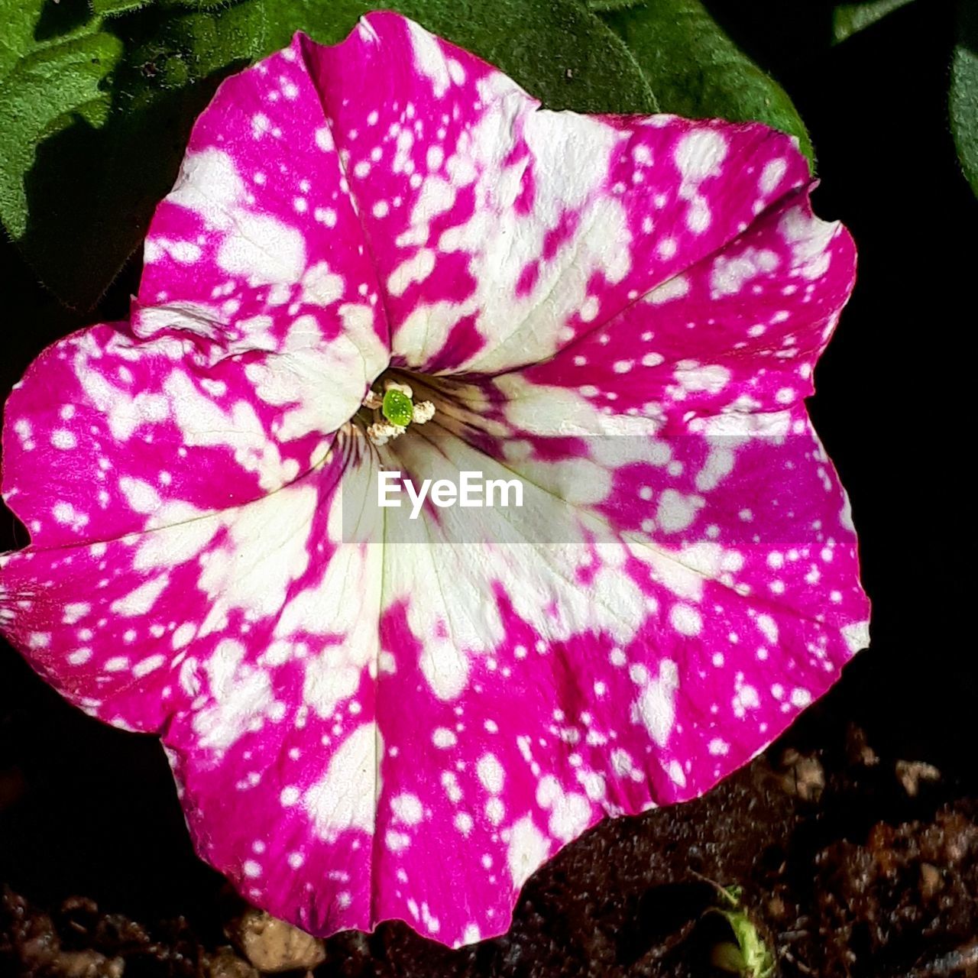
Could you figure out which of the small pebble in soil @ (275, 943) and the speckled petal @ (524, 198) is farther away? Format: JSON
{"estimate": "small pebble in soil"}
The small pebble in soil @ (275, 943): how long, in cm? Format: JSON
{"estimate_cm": 1.0}
